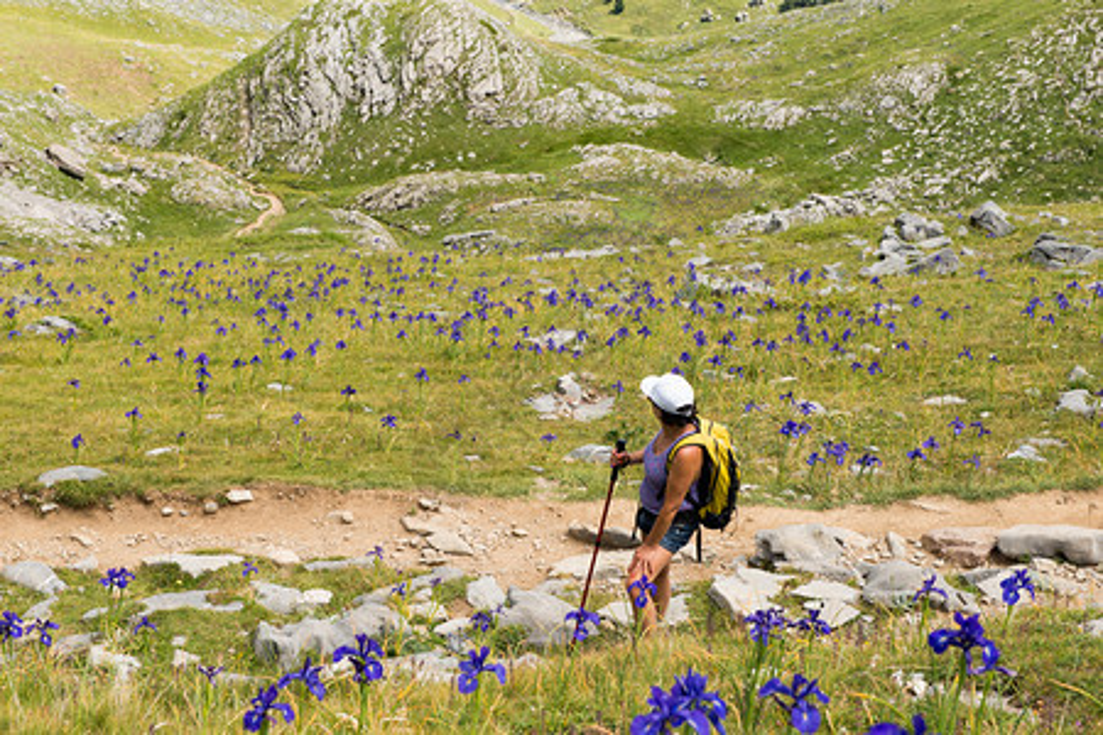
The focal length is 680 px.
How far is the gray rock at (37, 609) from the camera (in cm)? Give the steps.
Opposite edges: (23, 619), (58, 598)
Actual size ~ 45.8 cm
Apparent size = sqrt((58 - 23)**2 + (619 - 598)**2) = 41 px
Distance = focal length * actual size / apparent size = 680 * 45.8 / 41 = 759.6 cm
